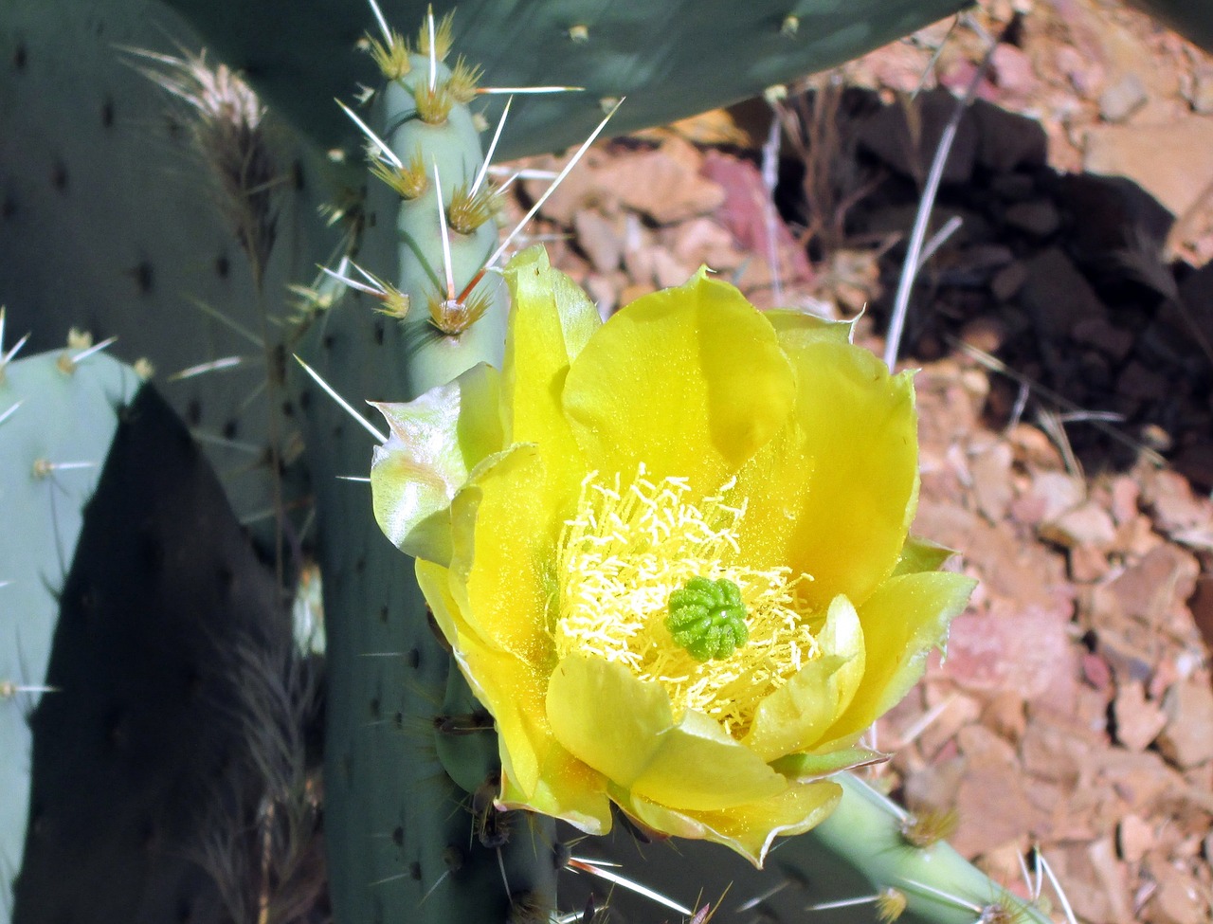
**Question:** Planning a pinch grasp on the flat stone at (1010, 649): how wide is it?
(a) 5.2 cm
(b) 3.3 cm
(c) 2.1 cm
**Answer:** c

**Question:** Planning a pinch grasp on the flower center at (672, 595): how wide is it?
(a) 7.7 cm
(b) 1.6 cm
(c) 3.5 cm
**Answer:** c

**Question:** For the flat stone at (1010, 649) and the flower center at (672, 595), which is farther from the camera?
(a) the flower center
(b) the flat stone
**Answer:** b

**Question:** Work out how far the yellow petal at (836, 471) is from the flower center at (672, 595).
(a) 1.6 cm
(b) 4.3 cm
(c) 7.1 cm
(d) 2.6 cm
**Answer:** d

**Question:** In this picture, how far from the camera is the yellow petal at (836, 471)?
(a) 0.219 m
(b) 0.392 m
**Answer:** a

